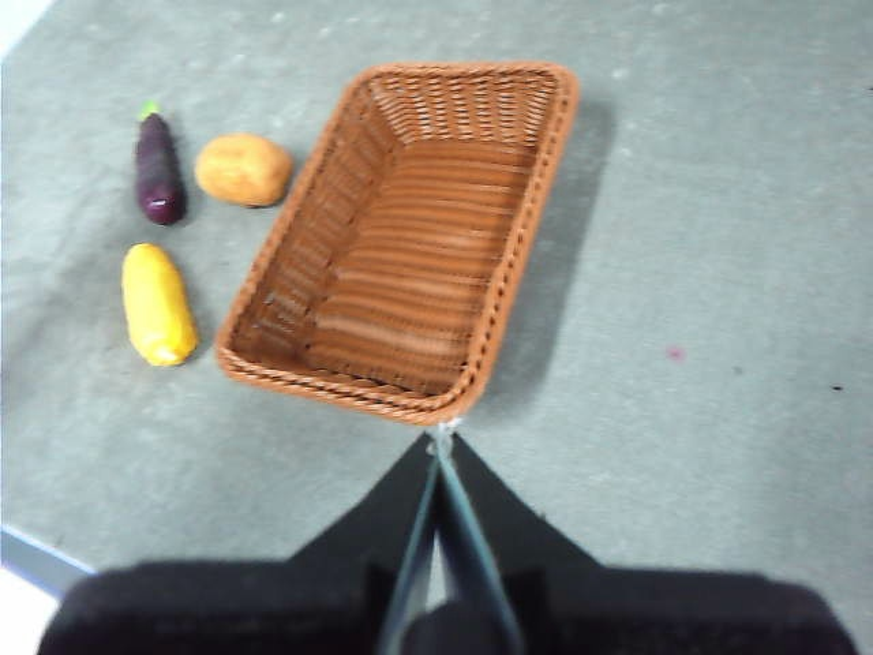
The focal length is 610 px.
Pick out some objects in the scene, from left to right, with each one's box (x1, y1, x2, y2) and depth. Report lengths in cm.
1. yellow corn: [121, 243, 198, 366], 47.6 cm
2. purple eggplant: [135, 102, 186, 225], 55.5 cm
3. brown potato: [195, 132, 293, 206], 51.5 cm
4. brown wicker basket: [217, 61, 578, 424], 47.0 cm

